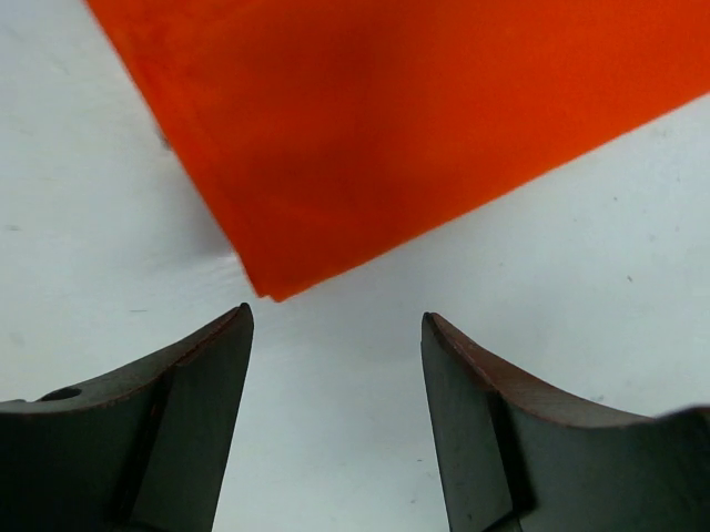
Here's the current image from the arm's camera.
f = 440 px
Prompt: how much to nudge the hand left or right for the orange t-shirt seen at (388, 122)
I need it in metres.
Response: 0.019 metres to the right.

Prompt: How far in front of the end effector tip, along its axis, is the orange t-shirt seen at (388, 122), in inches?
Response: ~2.9 inches.

